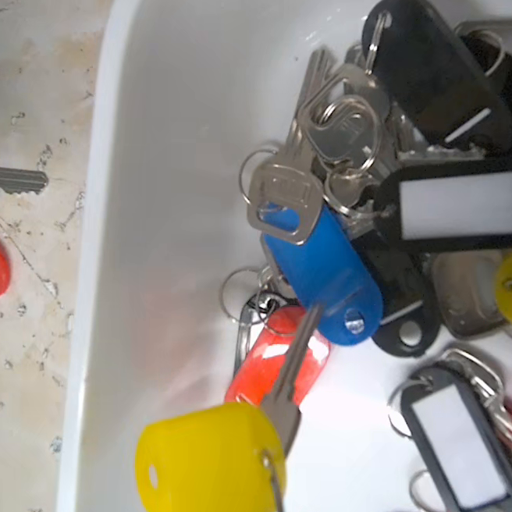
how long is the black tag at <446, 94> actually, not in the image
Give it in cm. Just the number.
4.7
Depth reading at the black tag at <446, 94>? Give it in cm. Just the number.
13.2
